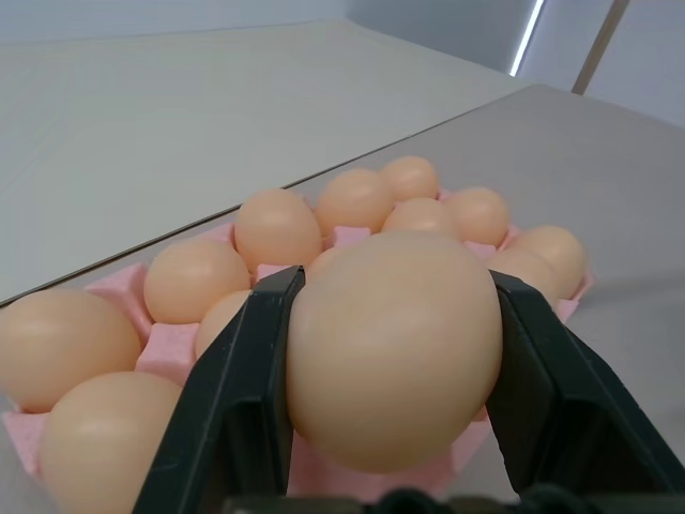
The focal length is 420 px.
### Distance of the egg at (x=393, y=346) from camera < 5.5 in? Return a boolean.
true

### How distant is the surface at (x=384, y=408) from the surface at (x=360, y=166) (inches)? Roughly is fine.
roughly 10 in

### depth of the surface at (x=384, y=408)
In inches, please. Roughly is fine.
roughly 3 in

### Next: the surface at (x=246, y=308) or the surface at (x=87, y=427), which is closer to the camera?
the surface at (x=246, y=308)

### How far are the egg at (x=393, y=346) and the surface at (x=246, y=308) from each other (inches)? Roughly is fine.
roughly 1 in

